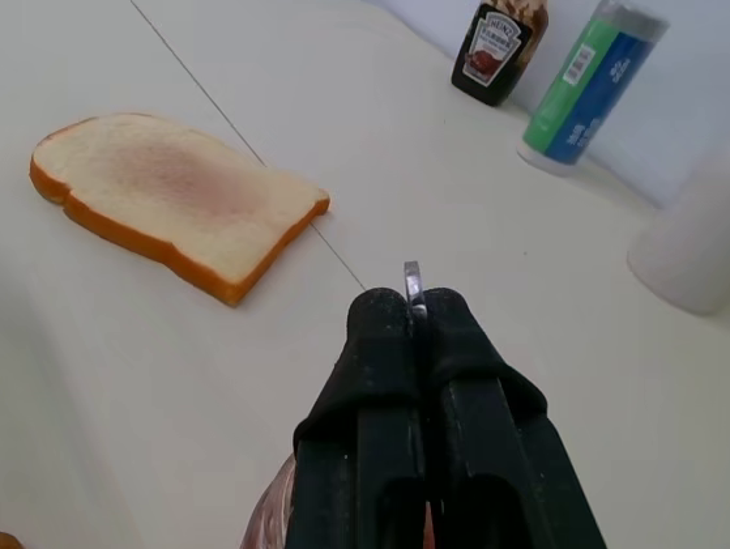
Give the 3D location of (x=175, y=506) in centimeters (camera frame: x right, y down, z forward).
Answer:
(-6.2, 7.5, 16.5)

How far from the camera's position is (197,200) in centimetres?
27.0

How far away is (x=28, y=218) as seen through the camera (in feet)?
0.773

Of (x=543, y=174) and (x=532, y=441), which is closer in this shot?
(x=532, y=441)

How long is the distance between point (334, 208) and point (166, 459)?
0.629ft

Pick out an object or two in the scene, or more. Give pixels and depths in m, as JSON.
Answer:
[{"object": "thinner slice", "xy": [171, 200], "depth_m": 0.263}, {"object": "white vase", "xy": [713, 226], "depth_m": 0.352}]

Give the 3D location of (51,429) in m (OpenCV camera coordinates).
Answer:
(-0.105, 0.052, 0.169)

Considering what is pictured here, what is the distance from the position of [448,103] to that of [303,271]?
0.349m

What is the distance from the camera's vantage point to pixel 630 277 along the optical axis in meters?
0.394

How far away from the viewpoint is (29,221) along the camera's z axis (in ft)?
0.770

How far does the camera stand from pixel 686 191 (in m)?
0.372

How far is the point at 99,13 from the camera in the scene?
431mm

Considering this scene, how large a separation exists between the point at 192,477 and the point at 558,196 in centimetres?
39.4

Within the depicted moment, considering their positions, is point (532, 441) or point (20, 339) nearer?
point (532, 441)

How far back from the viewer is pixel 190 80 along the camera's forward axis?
0.393 metres

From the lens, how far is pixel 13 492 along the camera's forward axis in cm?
15.2

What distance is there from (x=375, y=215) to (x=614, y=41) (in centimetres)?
26.5

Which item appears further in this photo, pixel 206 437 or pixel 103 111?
pixel 103 111
